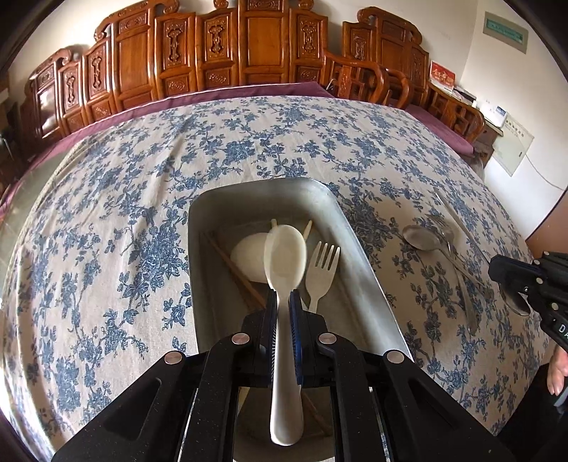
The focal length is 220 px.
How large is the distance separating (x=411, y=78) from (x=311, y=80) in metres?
0.75

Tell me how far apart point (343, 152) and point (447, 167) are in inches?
10.66

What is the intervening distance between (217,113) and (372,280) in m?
0.46

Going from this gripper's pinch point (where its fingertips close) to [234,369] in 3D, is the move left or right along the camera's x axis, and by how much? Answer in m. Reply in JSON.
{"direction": "left", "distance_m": 0.017}

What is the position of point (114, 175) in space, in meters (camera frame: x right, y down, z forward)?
(-0.281, -0.110, 0.270)

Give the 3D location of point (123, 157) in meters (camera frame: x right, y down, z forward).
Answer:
(-0.296, -0.156, 0.301)

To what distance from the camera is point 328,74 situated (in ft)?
2.94

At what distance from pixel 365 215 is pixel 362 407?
0.756ft

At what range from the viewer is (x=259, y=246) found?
0.614 feet

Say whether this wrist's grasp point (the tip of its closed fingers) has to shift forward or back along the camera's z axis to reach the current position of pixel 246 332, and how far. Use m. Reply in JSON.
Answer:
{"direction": "back", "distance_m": 0.042}

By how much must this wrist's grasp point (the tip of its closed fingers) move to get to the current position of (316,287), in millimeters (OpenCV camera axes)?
(27, 3, 45)

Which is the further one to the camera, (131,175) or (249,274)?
(131,175)

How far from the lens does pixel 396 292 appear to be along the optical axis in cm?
19.3

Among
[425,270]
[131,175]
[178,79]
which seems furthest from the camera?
[178,79]

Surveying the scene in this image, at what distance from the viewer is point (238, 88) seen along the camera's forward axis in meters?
0.85

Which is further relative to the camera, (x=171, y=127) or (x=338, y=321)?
(x=171, y=127)

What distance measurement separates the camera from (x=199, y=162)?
0.948 ft

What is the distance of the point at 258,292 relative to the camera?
17.9 cm

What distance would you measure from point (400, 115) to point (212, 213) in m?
0.66

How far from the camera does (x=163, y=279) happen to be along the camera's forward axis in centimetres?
18.2

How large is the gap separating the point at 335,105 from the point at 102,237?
1.916ft

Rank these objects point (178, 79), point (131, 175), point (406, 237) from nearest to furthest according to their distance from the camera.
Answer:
point (406, 237), point (131, 175), point (178, 79)

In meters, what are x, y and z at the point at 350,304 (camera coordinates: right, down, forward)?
(0.059, 0.055, 0.181)

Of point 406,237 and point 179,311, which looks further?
point 406,237

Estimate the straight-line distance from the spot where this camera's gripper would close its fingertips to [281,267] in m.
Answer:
0.02

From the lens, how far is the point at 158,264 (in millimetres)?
191

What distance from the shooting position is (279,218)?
225mm
